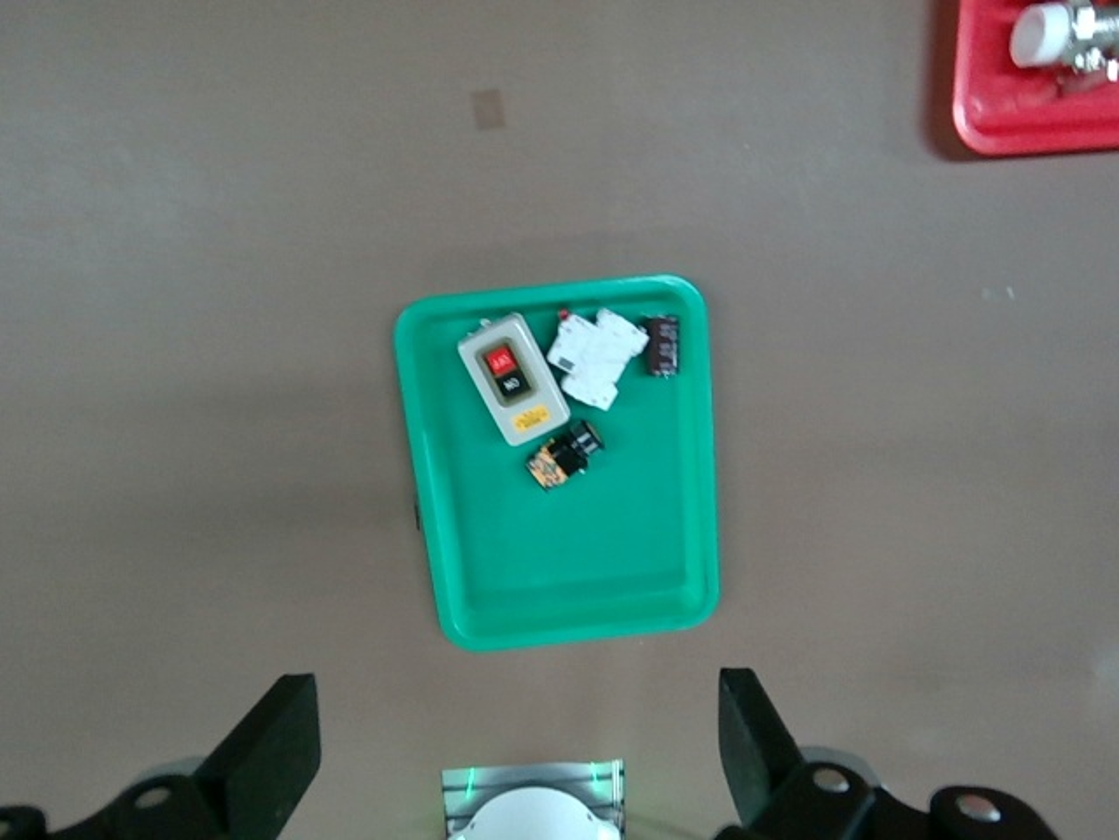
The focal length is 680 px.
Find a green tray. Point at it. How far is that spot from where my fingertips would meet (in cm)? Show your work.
Where the fingertips would meet: at (522, 684), depth ≈ 16.4 cm
Green tray: at (604, 555), depth ≈ 65.0 cm
Ahead = object depth - fingertip depth = 65.0 - 16.4 = 48.6 cm
Right of the fingertips ≈ 4.8 cm
Down from the fingertips ≈ 6.0 cm
Distance = √(ahead² + right² + down²) = √(48.6² + 4.8² + 6.0²) = 49.2 cm
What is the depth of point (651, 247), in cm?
58.2
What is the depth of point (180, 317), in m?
0.578
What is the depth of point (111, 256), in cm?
56.3
